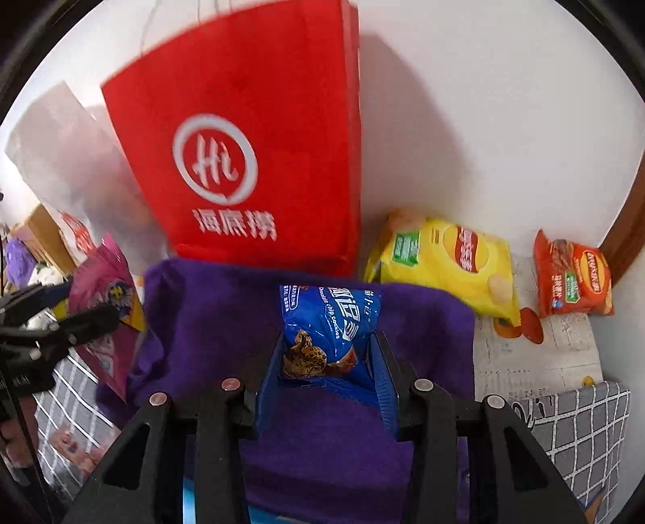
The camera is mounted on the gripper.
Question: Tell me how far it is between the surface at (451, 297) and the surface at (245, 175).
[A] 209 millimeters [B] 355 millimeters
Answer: A

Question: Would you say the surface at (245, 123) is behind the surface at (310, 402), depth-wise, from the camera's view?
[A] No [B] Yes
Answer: A

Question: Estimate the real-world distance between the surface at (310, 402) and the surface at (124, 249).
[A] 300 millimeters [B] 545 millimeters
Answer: A

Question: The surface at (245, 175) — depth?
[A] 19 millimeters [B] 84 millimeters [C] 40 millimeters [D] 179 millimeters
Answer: D

